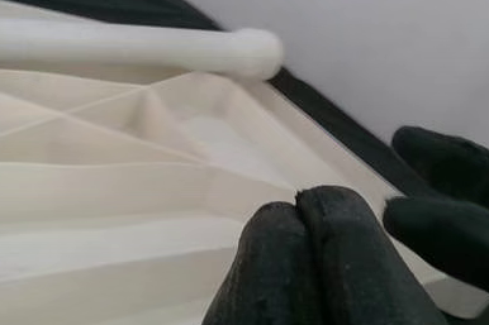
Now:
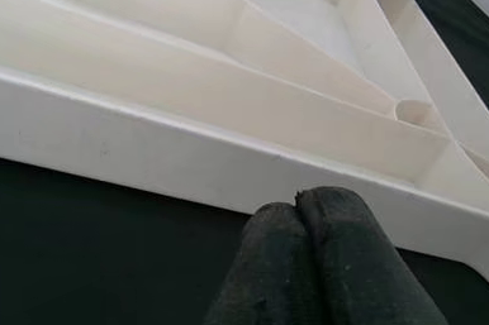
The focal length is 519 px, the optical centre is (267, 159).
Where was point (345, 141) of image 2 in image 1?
out of view
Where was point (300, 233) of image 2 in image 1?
on the gripper
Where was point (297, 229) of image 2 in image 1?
on the gripper
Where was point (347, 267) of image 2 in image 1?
on the gripper
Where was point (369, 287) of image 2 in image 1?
on the gripper
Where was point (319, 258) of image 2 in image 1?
on the gripper
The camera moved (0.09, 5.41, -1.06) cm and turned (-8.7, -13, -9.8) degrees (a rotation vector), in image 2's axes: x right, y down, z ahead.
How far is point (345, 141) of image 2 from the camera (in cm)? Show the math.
Match in image 1: out of view, so can't triangulate
Estimated depth ≈ 24.2 cm
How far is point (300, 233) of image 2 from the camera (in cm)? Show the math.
Match in image 1: it moves with the camera, so can't triangulate
Estimated depth ≈ 7.9 cm
